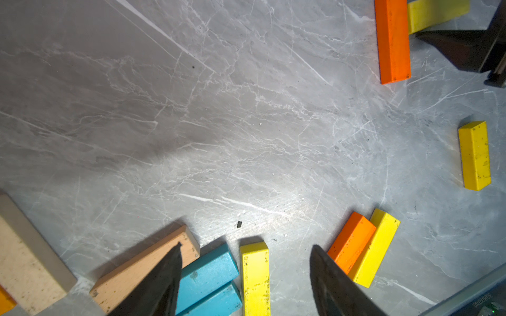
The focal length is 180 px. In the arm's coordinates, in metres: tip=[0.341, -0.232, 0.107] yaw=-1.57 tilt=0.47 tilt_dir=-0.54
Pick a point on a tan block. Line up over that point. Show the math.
Tan block: pixel (142, 268)
Going straight down, the gripper lands at: (225, 200)
Error right in the picture ≈ -0.075 m
Error up in the picture ≈ -0.047 m
Picture right, in the arm's axes = (cos(yaw), sin(yaw)) = (cos(-1.57), sin(-1.57)) = (0.001, -1.000)
Picture up, in the arm's axes = (-sin(yaw), cos(yaw)) = (1.000, 0.001)
Move = error right · picture right + error up · picture up = -0.075 · (0.001, -1.000) + (-0.047) · (1.000, 0.001) = (-0.047, 0.075) m
New position = tip + move = (0.341, -0.232) + (-0.047, 0.075) = (0.294, -0.157) m
Distance to move = √((-0.047)² + 0.075²) = 0.089 m
Lined up before the move (within 0.02 m)? 0.089 ≥ 0.02, so no
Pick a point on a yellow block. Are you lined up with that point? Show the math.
Yellow block: pixel (254, 276)
Going straight down, the gripper lands at: (225, 200)
Error right in the picture ≈ 0.028 m
Error up in the picture ≈ -0.074 m
Picture right, in the arm's axes = (cos(yaw), sin(yaw)) = (cos(-1.57), sin(-1.57)) = (0.001, -1.000)
Picture up, in the arm's axes = (-sin(yaw), cos(yaw)) = (1.000, 0.001)
Move = error right · picture right + error up · picture up = 0.028 · (0.001, -1.000) + (-0.074) · (1.000, 0.001) = (-0.074, -0.028) m
New position = tip + move = (0.341, -0.232) + (-0.074, -0.028) = (0.267, -0.260) m
Distance to move = √((-0.074)² + (-0.028)²) = 0.079 m
Lined up (within 0.02 m)? 0.079 ≥ 0.02, so no
